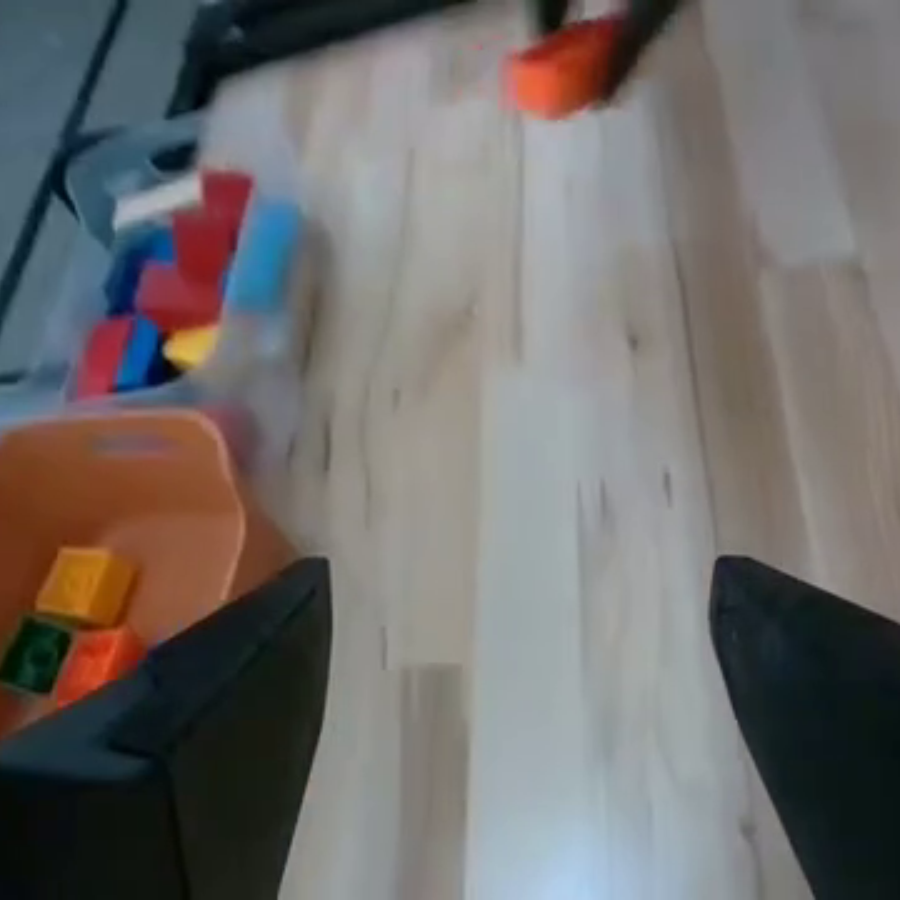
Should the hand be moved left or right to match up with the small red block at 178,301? Left for the small red block at 178,301.
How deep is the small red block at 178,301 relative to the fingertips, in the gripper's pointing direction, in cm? Something like 32.8cm.
